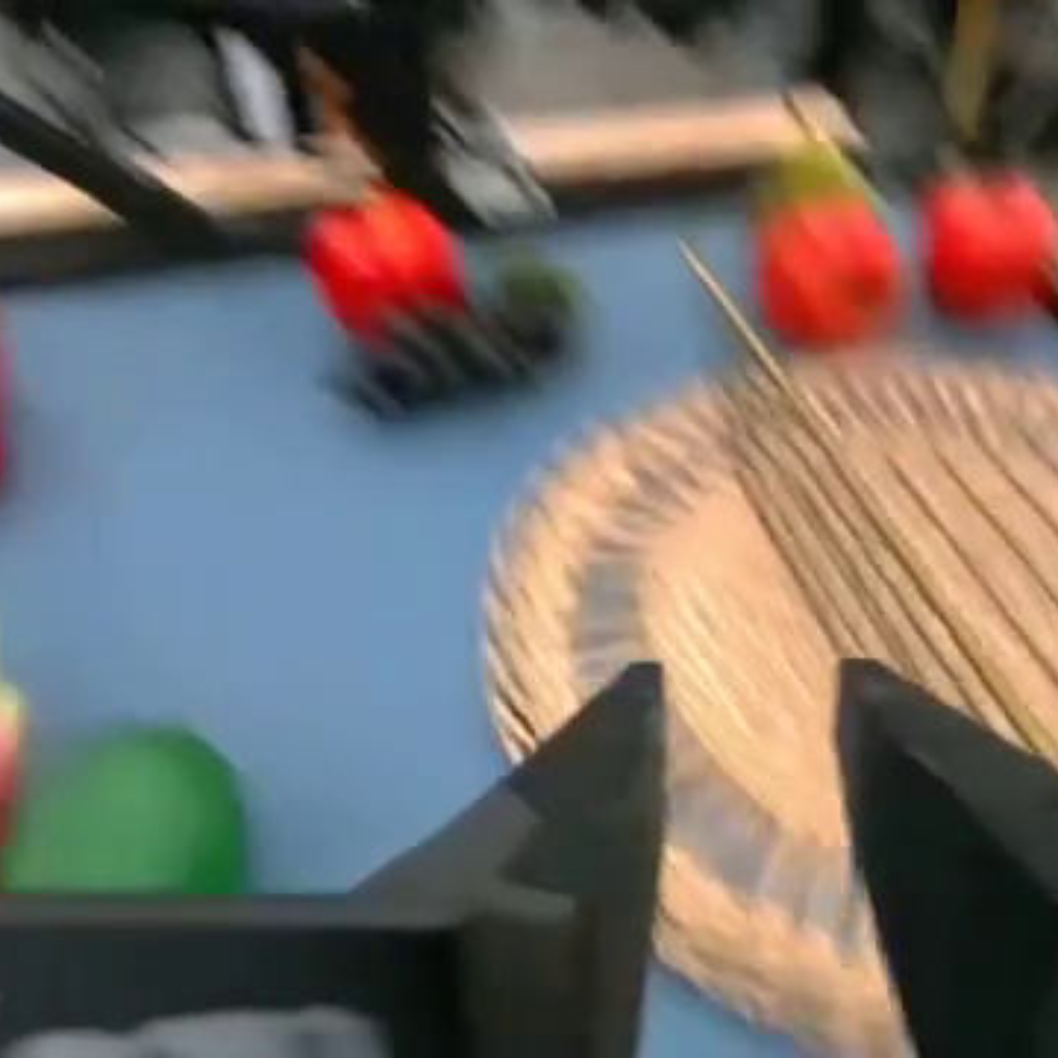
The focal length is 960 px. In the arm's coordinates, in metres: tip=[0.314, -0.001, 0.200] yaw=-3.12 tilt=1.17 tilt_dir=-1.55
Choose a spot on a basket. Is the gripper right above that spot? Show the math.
Basket: at (1003, 648)
Going straight down, the gripper lands: below the image
Gap right in the image ~ 0.127 m
Gap up in the image ~ 0.177 m
Image right, in the arm's axes = (cos(yaw), sin(yaw)) = (cos(-3.12), sin(-3.12)) = (-1.000, -0.022)
Image up, in the arm's axes = (-sin(yaw), cos(yaw)) = (0.022, -1.000)
Move = gap right * image right + gap up * image up = 0.127 * (-1.000, -0.022) + 0.177 * (0.022, -1.000) = (-0.123, -0.180) m
Goal = tip + move = (0.314, -0.001) + (-0.123, -0.180) = (0.191, -0.181) m
Distance to move = sqrt((-0.123)**2 + (-0.180)**2) = 0.218 m
Lined up (within 0.02 m)? 0.218 >= 0.02, so no
